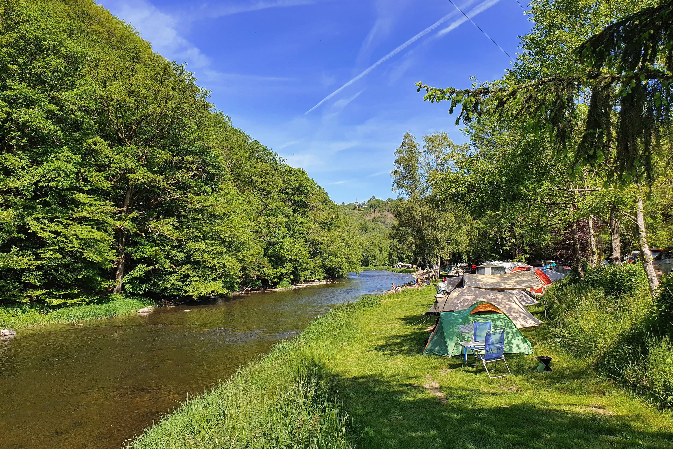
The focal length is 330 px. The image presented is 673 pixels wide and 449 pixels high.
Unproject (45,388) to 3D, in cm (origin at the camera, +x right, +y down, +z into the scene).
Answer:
(-817, 460, 930)

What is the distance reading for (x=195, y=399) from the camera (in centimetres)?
748

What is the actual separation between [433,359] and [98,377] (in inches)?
399

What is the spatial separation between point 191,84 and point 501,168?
23.4 m

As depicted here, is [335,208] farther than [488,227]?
Yes

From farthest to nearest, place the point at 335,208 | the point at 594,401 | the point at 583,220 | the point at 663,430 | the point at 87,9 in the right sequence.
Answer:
the point at 335,208 → the point at 87,9 → the point at 583,220 → the point at 594,401 → the point at 663,430

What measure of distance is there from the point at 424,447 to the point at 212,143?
96.4ft

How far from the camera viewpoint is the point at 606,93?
3662 millimetres

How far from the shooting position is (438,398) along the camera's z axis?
6.77 metres

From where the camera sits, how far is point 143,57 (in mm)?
29625

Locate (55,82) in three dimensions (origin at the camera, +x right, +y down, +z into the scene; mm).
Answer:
(-15860, -8048, 18734)

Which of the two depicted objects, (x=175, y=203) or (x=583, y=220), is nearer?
(x=583, y=220)

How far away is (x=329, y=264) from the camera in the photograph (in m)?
44.8

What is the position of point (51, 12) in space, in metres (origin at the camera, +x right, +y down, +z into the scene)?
(-16.79, -12.49, 19.48)

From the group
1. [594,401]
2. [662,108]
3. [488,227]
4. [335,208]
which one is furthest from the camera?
[335,208]

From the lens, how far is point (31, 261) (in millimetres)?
16141

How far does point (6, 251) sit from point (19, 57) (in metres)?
10.1

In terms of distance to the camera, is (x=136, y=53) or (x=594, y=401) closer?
(x=594, y=401)

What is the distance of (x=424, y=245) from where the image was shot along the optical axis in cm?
3388

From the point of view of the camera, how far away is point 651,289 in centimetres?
812

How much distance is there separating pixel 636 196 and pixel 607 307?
293cm

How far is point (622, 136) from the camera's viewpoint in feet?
11.6

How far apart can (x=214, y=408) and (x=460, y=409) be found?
4.66 m
